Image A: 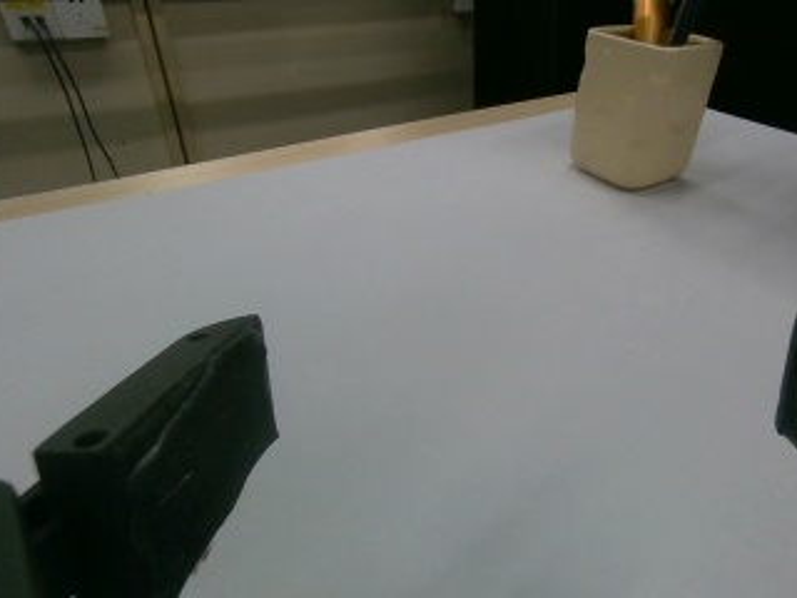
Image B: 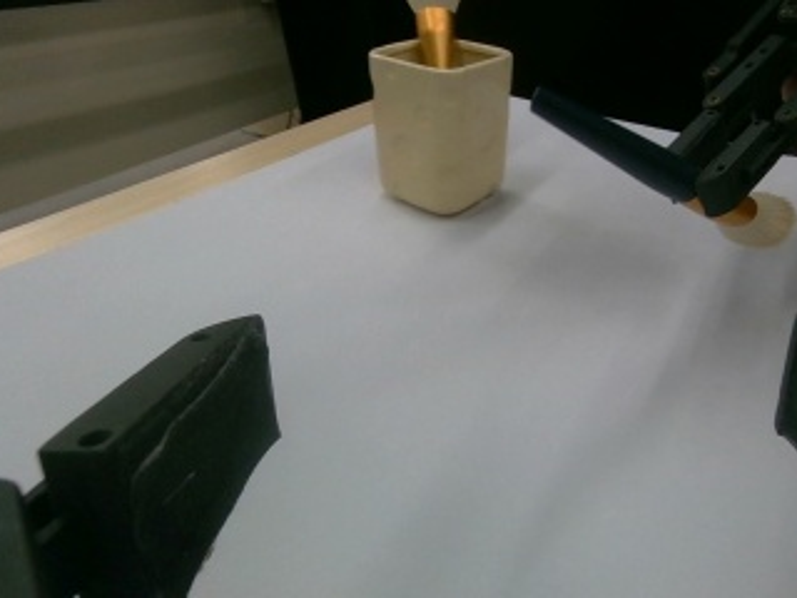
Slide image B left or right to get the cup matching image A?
right
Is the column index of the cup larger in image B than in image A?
no
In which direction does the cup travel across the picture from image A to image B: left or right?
left
